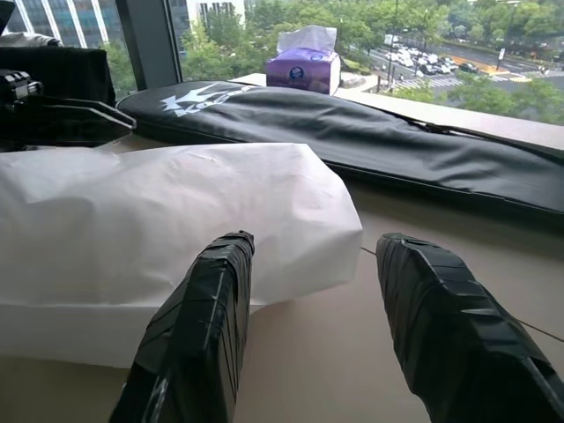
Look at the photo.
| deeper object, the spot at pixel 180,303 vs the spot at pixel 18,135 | the spot at pixel 18,135 |
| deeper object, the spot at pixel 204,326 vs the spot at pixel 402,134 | the spot at pixel 402,134 |
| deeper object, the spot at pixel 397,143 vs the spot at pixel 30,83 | the spot at pixel 397,143 |
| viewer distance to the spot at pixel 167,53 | 37.1 in |
